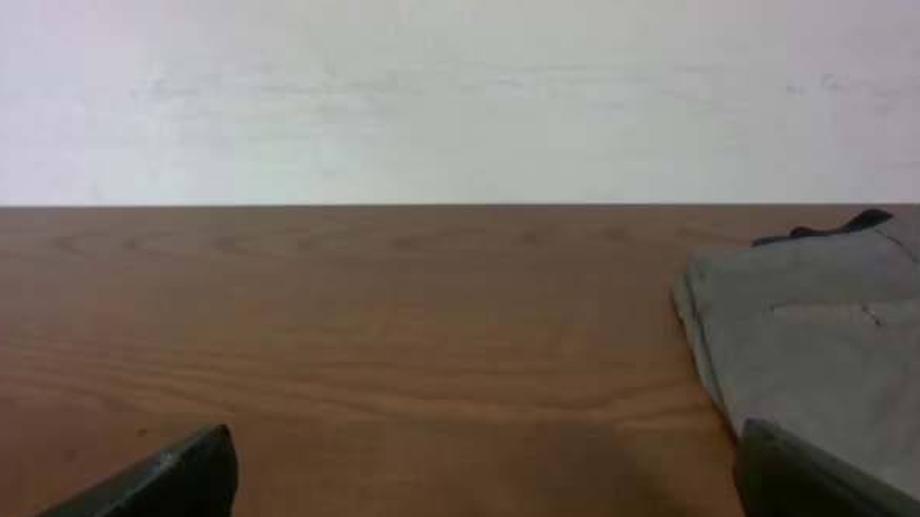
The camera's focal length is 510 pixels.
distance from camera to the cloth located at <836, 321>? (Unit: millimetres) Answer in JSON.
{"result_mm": 320}
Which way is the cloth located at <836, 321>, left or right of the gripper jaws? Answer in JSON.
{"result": "right"}
